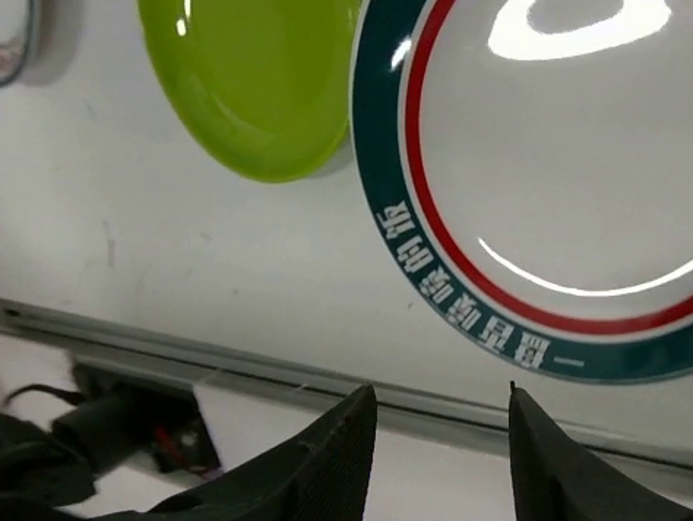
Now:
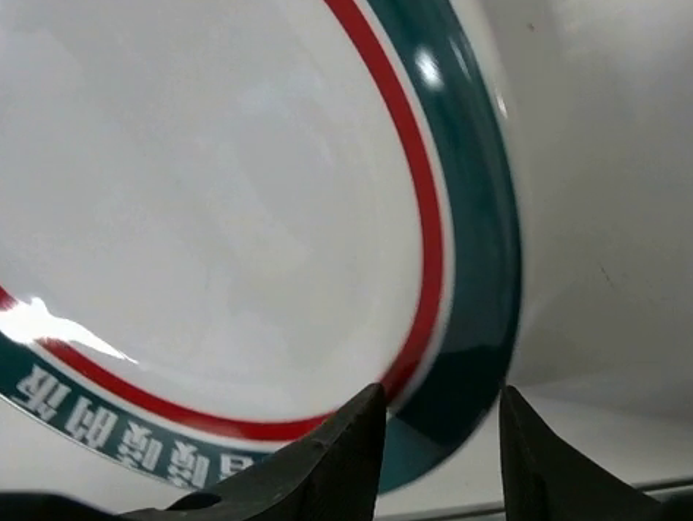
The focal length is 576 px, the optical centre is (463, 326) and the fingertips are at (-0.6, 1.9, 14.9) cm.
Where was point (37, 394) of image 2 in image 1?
[392, 219]
